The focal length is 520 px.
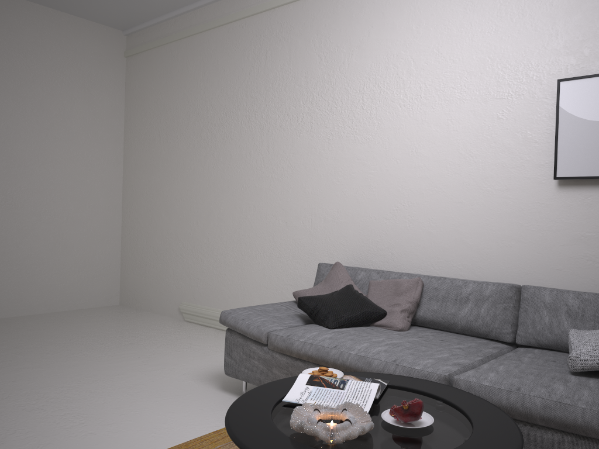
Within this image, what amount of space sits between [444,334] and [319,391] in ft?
4.30

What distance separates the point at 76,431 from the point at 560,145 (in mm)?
2996

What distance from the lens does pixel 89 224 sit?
19.1 ft

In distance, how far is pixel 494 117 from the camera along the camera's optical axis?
3.27 m

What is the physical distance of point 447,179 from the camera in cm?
347

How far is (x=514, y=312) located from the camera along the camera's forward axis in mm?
2845

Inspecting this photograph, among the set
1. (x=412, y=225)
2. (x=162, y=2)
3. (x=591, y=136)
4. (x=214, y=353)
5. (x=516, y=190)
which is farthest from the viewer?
(x=162, y=2)

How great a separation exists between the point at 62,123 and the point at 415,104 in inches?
155

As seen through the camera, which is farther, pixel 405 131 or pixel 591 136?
pixel 405 131

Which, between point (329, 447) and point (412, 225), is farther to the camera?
point (412, 225)

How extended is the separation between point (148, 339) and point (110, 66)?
10.9ft

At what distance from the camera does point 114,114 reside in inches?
237

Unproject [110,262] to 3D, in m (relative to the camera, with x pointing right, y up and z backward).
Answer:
(-2.44, -0.44, -6.03)

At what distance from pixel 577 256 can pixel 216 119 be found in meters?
3.44

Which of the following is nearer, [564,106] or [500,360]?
[500,360]

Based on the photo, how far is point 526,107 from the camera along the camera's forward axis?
3146mm

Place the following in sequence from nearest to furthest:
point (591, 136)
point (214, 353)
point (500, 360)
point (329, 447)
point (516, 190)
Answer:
1. point (329, 447)
2. point (500, 360)
3. point (591, 136)
4. point (516, 190)
5. point (214, 353)

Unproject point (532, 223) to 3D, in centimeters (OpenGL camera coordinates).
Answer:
(127, 1, -312)

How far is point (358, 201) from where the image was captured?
3.94 meters

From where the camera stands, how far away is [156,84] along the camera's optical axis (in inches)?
224

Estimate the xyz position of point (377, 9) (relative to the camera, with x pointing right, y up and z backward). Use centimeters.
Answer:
(42, 160, -385)

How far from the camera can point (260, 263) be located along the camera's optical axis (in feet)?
15.1

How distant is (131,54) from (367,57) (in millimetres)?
3358
